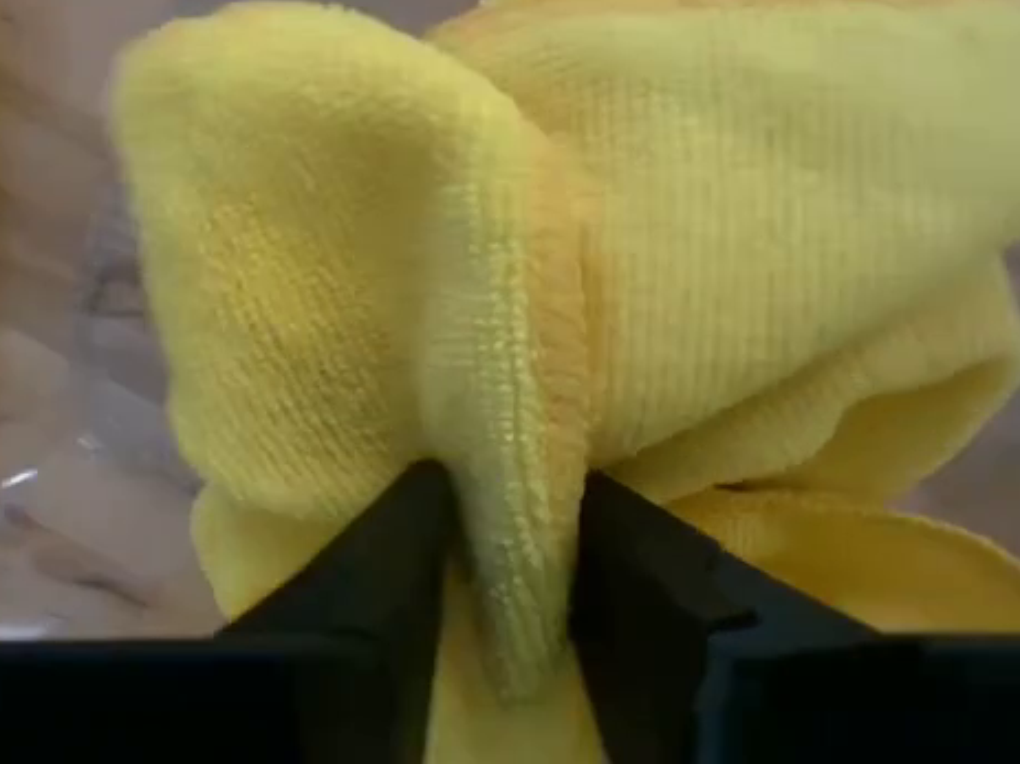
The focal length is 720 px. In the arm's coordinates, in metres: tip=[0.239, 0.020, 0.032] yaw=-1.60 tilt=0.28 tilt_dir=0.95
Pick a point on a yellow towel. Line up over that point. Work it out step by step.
Yellow towel: pixel (518, 520)
Going straight down, the gripper lands at: (506, 489)
Error right in the image ~ 0.005 m
Error up in the image ~ 0.007 m (measured in the arm's xy plane; from this camera angle, the point appears below the landing spot)
Image right, in the arm's axes = (cos(yaw), sin(yaw)) = (cos(-1.60), sin(-1.60)) = (-0.029, -1.000)
Image up, in the arm's axes = (-sin(yaw), cos(yaw)) = (1.000, -0.029)
Move = error right * image right + error up * image up = 0.005 * (-0.029, -1.000) + 0.007 * (1.000, -0.029) = (0.007, -0.005) m
Target = tip + move = (0.239, 0.020) + (0.007, -0.005) = (0.246, 0.015) m
Length of the move = sqrt(0.007**2 + (-0.005)**2) = 0.009 m
Lined up before moving (within 0.02 m)? 0.009 < 0.02, so yes
